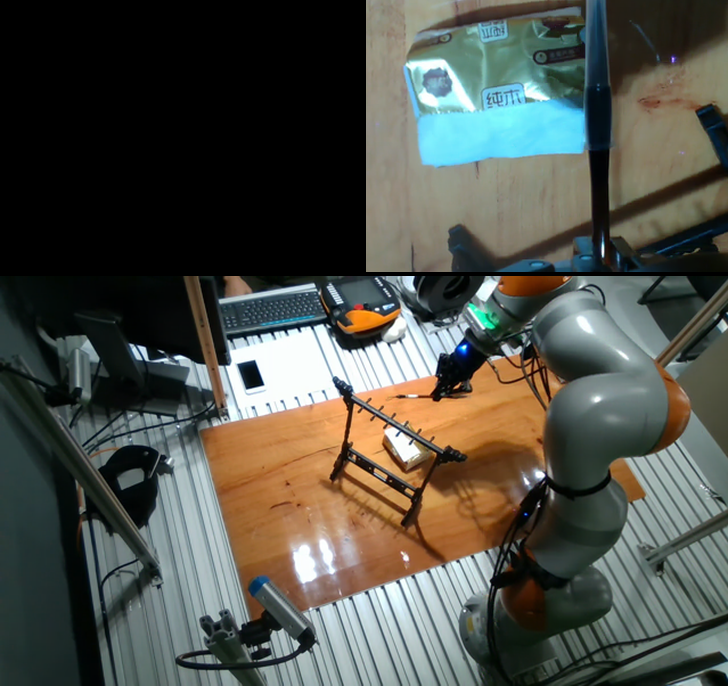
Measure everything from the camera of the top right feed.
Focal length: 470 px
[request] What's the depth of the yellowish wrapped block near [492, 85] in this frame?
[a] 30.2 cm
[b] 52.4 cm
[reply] [a] 30.2 cm
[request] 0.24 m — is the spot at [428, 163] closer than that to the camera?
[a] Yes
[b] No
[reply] [b] No
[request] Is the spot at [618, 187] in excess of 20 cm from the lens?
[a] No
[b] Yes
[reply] [b] Yes
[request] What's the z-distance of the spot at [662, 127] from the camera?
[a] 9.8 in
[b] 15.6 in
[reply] [b] 15.6 in
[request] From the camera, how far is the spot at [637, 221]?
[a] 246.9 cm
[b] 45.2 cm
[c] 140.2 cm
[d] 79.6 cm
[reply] [b] 45.2 cm
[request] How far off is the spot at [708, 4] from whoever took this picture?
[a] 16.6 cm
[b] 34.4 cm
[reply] [b] 34.4 cm
